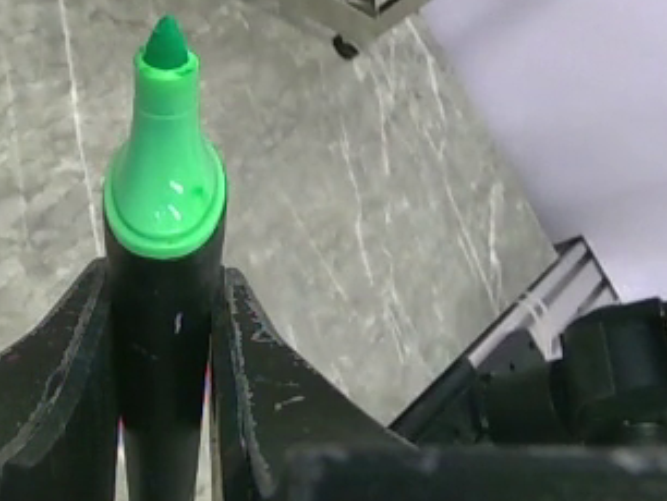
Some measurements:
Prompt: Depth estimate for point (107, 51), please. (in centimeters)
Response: 48.2 cm

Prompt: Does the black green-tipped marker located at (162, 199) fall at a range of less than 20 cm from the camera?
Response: yes

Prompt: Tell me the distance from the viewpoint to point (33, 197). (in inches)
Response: 16.1 in

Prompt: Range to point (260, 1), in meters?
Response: 0.615 m

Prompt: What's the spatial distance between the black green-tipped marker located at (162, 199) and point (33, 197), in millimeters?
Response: 327 mm

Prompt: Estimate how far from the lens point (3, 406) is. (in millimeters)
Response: 83 mm

